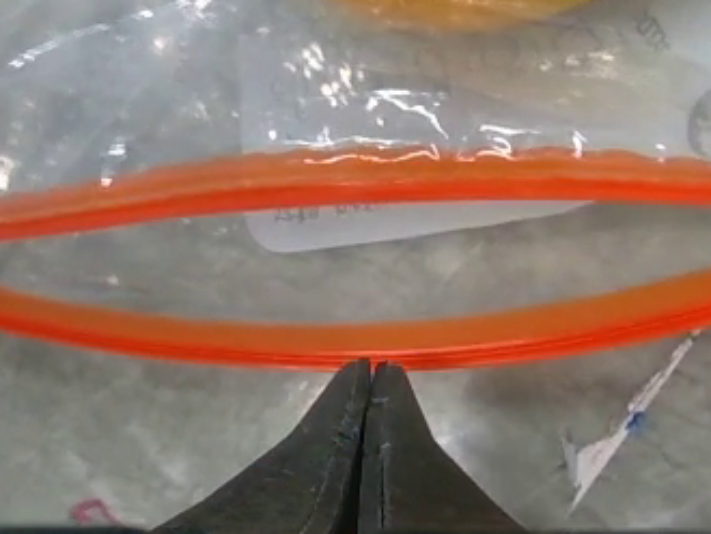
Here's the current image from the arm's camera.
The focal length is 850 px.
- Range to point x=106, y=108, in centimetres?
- 22.9cm
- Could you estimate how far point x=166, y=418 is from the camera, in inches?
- 8.4in
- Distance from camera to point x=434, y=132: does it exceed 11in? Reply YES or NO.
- NO
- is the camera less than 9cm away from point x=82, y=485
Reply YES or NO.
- NO
